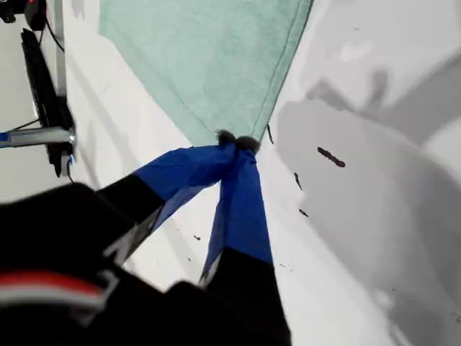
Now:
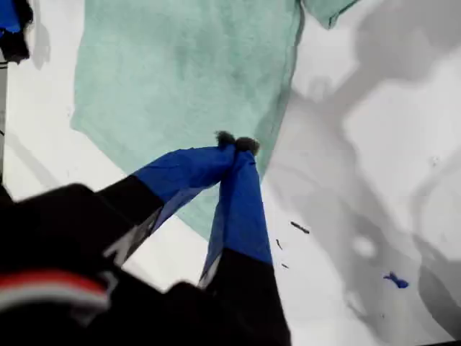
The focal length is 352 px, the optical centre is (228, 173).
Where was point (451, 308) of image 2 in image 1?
out of view
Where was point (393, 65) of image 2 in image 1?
out of view
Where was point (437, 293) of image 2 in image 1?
out of view
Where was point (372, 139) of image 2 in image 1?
out of view
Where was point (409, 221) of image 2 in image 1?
out of view
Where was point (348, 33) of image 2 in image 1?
out of view
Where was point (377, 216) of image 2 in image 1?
out of view
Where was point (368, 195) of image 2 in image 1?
out of view
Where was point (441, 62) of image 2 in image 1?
out of view
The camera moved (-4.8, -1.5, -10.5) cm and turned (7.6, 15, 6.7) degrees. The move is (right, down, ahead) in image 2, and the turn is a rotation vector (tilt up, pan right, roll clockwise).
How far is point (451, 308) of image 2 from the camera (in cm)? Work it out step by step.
In image 1: out of view, so can't triangulate
Depth by eye ≈ 21.3 cm
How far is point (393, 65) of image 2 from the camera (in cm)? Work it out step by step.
In image 1: out of view, so can't triangulate
Depth by eye ≈ 19.8 cm
